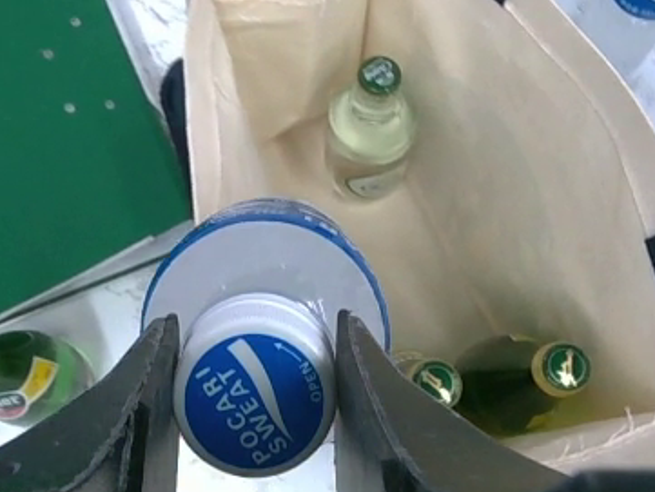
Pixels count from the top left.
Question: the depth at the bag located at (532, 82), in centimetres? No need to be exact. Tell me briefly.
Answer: Seen from the camera, the bag located at (532, 82) lies at a depth of 40 centimetres.

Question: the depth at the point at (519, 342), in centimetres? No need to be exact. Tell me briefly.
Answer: Seen from the camera, the point at (519, 342) lies at a depth of 45 centimetres.

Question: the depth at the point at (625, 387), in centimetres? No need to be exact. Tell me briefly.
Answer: Seen from the camera, the point at (625, 387) lies at a depth of 39 centimetres.

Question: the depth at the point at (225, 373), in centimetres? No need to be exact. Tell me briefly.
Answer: Seen from the camera, the point at (225, 373) lies at a depth of 12 centimetres.

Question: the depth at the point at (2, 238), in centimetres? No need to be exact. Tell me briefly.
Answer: Seen from the camera, the point at (2, 238) lies at a depth of 54 centimetres.

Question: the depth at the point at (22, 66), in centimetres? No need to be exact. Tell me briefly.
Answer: Seen from the camera, the point at (22, 66) lies at a depth of 56 centimetres.

